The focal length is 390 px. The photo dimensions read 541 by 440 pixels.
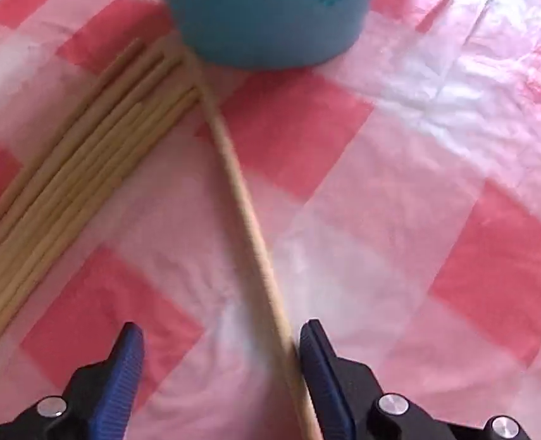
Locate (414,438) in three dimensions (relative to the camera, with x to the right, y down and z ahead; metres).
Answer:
(0.030, 0.043, 0.066)

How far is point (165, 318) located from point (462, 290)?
4.30 inches

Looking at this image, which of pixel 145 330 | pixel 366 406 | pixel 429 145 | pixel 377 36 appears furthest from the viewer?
pixel 377 36

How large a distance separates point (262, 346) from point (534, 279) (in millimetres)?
112

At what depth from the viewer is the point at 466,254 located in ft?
0.444

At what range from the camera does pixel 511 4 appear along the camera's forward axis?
7.21 inches

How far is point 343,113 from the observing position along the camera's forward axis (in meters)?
0.159

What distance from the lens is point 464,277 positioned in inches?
5.22

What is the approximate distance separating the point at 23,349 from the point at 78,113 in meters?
0.112

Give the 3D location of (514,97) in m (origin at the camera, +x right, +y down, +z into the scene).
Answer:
(0.123, -0.061, 0.159)

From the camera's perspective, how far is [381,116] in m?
0.158

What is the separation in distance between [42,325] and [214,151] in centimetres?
9.9

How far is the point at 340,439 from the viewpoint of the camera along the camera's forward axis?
7.4 cm

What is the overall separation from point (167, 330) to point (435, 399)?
0.322 feet

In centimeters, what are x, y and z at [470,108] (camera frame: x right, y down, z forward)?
(9.3, -5.1, 15.8)

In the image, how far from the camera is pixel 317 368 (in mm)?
98

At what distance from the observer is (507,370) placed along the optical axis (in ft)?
0.387

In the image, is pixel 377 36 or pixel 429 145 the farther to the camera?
pixel 377 36

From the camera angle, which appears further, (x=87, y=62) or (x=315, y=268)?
(x=87, y=62)

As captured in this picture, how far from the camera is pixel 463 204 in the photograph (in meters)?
0.142

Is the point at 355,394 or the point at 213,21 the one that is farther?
the point at 213,21

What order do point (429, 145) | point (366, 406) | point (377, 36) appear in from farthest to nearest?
point (377, 36) → point (429, 145) → point (366, 406)

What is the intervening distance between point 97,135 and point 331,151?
4.04 inches
